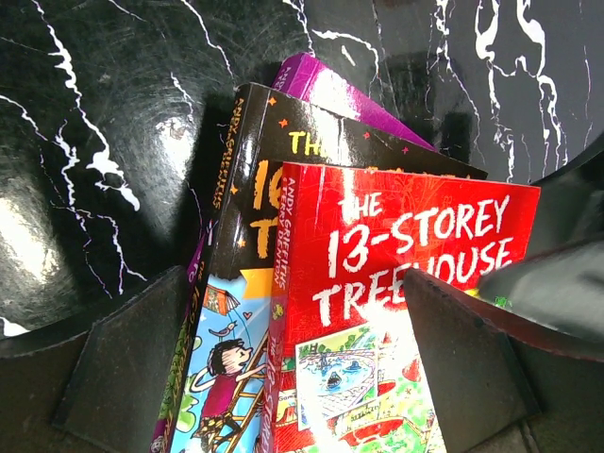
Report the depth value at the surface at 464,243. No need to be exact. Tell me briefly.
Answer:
About 162 millimeters.
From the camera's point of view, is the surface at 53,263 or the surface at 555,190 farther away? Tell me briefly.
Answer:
The surface at 555,190 is further away.
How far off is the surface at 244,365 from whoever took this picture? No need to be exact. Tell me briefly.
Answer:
Close to 135 millimeters.
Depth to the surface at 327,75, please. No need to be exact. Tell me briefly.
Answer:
150 millimeters from the camera.
